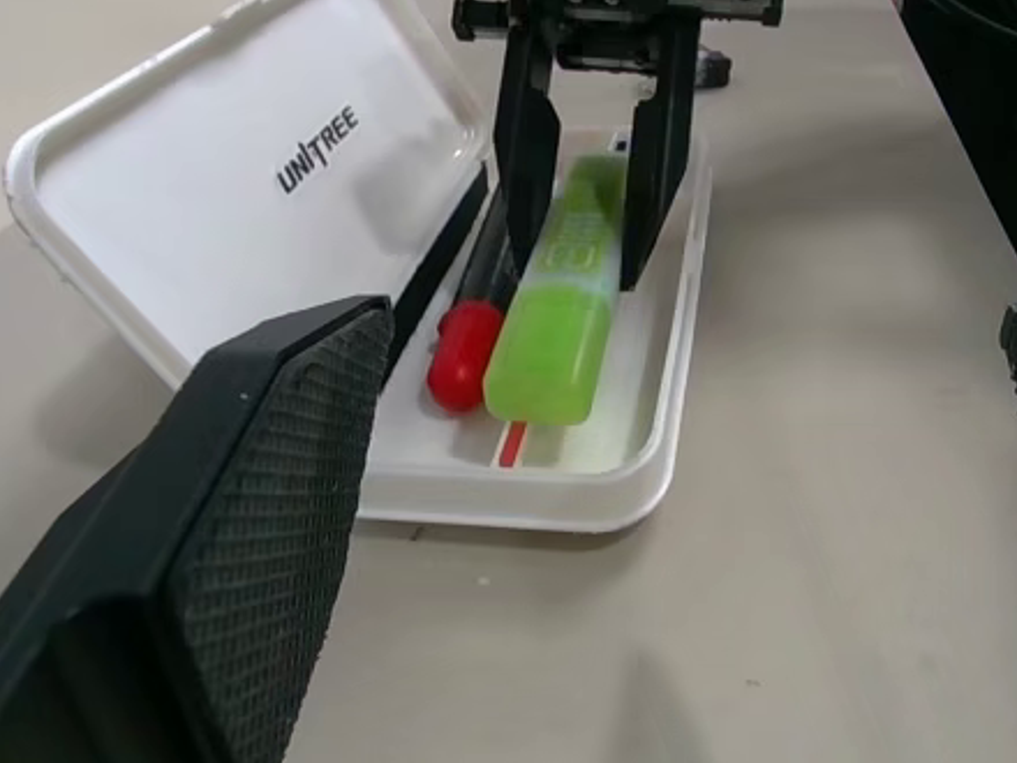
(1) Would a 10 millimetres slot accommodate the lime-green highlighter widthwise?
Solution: no
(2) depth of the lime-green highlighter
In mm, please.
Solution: 217
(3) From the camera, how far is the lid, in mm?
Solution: 263
